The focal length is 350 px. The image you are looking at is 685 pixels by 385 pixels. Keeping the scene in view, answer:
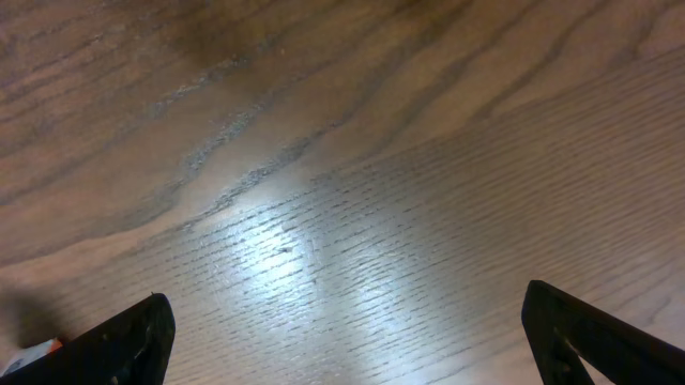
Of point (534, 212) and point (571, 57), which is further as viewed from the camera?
point (534, 212)

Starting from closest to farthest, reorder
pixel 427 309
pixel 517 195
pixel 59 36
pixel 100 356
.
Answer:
pixel 100 356 < pixel 59 36 < pixel 517 195 < pixel 427 309

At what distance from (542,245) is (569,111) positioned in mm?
75

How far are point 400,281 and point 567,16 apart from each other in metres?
0.15

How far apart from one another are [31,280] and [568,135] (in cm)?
27.9

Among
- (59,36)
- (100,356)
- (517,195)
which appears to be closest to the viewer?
(100,356)

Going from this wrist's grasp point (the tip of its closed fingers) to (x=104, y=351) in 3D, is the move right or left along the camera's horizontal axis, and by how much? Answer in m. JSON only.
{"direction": "left", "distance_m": 0.047}

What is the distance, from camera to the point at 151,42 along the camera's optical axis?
5.40 inches

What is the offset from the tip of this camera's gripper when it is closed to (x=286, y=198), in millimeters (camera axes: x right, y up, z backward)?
(-26, 31, -74)

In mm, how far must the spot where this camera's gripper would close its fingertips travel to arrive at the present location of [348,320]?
116

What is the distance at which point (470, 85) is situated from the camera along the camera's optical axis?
154 mm

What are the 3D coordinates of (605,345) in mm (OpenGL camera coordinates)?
(51, -30, -66)

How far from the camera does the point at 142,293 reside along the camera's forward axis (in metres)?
0.18

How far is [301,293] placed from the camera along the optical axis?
0.19 m

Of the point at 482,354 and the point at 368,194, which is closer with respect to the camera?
the point at 368,194

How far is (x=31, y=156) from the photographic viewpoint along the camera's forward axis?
15.1cm

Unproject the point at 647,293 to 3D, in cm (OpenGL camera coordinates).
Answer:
(19.2, -6.4, -21.5)

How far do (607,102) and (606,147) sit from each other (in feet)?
0.08

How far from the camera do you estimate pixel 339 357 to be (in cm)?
21.5

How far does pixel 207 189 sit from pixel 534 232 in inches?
6.80

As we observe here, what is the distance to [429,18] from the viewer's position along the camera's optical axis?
14.2 cm

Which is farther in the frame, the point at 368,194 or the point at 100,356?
the point at 368,194

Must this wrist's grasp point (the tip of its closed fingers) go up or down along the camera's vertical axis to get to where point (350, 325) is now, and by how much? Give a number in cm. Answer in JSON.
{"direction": "down", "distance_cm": 4.5}

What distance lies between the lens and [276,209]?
0.17m

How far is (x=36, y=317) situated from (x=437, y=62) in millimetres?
242

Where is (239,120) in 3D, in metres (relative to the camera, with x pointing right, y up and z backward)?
(-0.044, 0.031, -0.152)

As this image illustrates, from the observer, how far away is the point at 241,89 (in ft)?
0.48
